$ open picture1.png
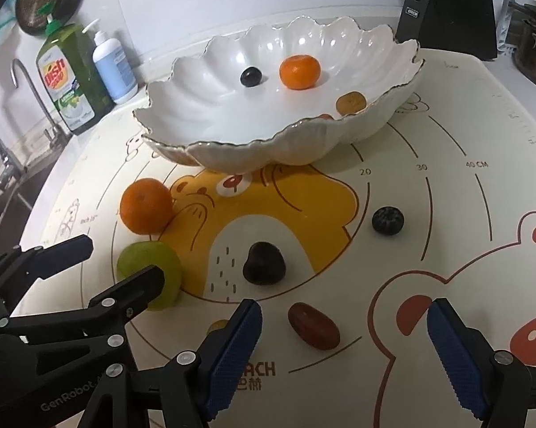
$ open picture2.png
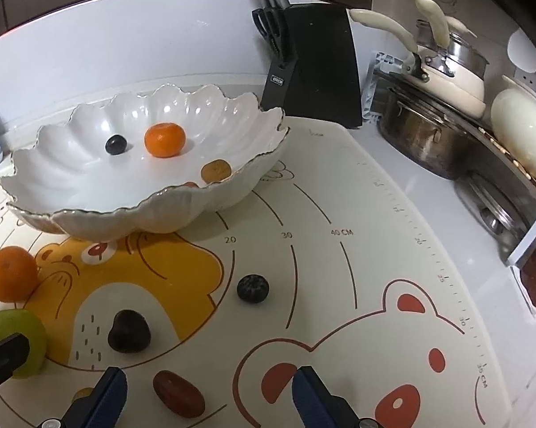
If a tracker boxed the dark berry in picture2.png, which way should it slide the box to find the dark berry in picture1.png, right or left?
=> right
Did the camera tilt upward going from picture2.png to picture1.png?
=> no
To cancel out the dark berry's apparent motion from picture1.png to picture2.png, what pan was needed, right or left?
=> left
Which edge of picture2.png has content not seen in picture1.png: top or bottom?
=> top
